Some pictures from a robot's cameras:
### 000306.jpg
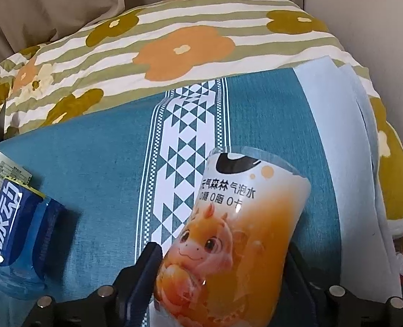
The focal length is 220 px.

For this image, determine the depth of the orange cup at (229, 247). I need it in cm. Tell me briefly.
8.0 cm or so.

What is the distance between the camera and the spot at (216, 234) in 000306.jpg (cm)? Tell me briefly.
Approximately 8.3 cm.

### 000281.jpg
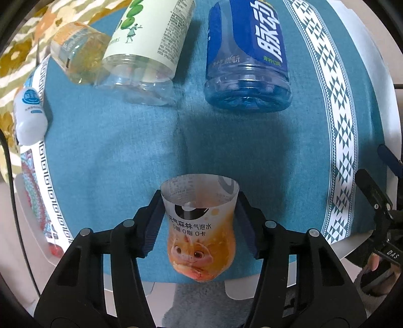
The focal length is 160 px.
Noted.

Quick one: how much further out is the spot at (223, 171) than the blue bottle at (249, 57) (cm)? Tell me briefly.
6.9 cm behind.

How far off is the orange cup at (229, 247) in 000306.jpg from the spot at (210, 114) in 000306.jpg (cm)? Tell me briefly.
Roughly 13.5 cm.

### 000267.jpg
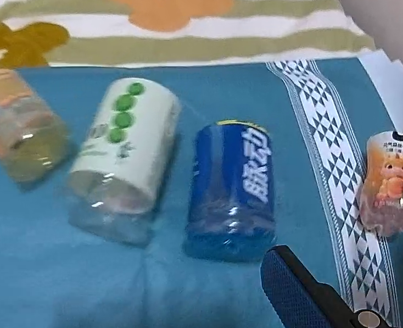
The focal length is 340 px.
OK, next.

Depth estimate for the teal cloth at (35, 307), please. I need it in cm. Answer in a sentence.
It's about 20.5 cm away.

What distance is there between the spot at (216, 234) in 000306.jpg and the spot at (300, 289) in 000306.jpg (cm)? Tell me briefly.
Close to 4.2 cm.

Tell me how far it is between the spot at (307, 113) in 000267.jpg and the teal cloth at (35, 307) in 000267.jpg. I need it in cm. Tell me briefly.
About 31.0 cm, straight-line.

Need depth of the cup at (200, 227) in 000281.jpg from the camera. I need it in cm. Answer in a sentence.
It's about 8.5 cm away.

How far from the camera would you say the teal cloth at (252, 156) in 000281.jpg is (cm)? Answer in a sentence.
I'd estimate 14.1 cm.

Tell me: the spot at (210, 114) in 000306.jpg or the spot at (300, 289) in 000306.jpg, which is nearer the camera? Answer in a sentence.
The spot at (300, 289) in 000306.jpg is in front.

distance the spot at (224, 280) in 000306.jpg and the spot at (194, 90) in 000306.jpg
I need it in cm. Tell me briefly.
20.1 cm or so.

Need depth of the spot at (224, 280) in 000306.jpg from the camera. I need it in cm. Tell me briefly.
Around 7.4 cm.

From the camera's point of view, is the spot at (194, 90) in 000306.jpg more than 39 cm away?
no

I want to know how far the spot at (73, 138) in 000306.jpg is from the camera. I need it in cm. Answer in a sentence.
That's 21.5 cm.

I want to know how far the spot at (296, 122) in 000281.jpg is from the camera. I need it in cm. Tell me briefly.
13.5 cm.

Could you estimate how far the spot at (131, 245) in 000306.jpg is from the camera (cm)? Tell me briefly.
Roughly 14.6 cm from the viewpoint.

